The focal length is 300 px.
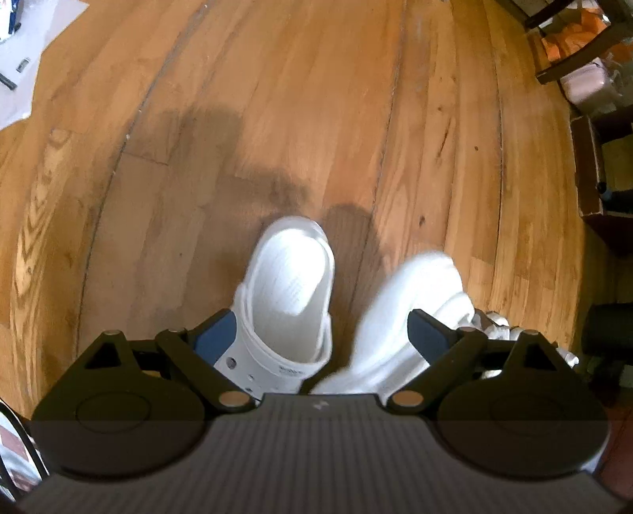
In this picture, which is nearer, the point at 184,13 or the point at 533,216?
the point at 184,13

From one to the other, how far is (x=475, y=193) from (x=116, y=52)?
0.622 metres

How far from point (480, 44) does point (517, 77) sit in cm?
15.0

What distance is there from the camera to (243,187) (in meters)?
0.331

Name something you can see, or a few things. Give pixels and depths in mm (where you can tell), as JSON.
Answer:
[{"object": "wood floor", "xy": [277, 119], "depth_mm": 348}, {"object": "white clog", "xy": [289, 305]}]

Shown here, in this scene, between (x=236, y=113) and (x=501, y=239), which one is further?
(x=501, y=239)

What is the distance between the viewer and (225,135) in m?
0.325

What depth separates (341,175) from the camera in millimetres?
375

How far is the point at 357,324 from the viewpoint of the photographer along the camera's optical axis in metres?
0.375

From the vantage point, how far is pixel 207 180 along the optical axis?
1.041ft

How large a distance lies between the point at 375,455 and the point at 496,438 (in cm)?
2.6

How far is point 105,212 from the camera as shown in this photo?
0.273 meters

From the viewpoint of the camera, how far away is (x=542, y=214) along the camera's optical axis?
0.539 meters

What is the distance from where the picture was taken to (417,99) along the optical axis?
0.427 metres

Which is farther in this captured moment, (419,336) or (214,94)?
(214,94)

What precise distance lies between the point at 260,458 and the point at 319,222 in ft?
1.069

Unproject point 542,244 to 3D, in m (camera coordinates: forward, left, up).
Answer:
(0.534, -0.511, -0.001)

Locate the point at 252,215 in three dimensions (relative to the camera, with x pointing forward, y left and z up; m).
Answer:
(0.334, 0.081, 0.033)
